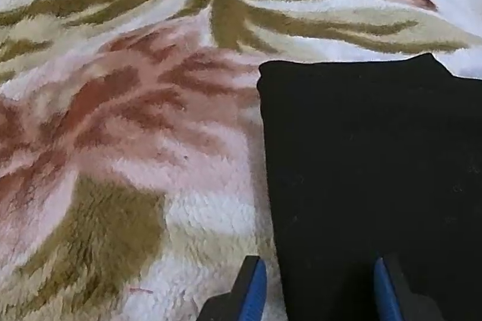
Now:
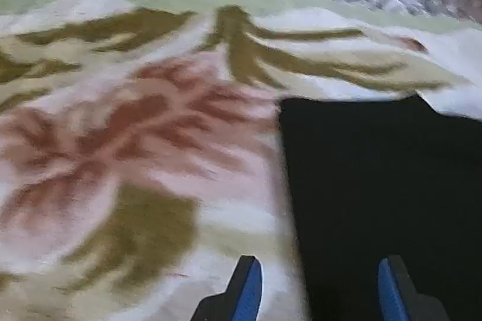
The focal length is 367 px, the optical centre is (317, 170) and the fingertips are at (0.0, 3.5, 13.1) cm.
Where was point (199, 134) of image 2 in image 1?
[172, 111]
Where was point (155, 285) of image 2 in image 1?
[113, 304]
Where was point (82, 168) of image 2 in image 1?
[43, 160]
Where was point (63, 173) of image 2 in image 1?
[24, 167]
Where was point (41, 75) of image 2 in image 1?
[6, 58]
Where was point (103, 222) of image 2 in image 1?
[60, 225]
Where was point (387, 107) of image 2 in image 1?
[392, 68]
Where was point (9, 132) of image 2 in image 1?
out of view
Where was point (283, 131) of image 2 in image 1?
[261, 101]
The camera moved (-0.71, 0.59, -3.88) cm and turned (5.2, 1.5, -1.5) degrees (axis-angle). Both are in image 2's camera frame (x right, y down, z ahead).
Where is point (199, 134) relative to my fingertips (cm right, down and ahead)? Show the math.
In image 1: (172, 111)
Lens distortion: too large to triangulate
Estimated depth ≈ 21.8 cm
Right of the camera ≈ -7.3 cm
Down from the camera ≈ -2.2 cm
From the fingertips = (right, down, depth) − fingertips = (-7.3, -2.2, 21.8) − (0.0, 3.5, 13.1) = (-7.3, -5.7, 8.7) cm
Between the fingers? no
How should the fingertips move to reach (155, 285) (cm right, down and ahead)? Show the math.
In image 1: (113, 304)
Lens distortion: too large to triangulate
Estimated depth ≈ 14.4 cm
Right of the camera ≈ -7.1 cm
Down from the camera ≈ 5.0 cm
From the fingertips = (right, down, depth) − fingertips = (-7.1, 5.0, 14.4) − (0.0, 3.5, 13.1) = (-7.1, 1.5, 1.3) cm
Between the fingers? no
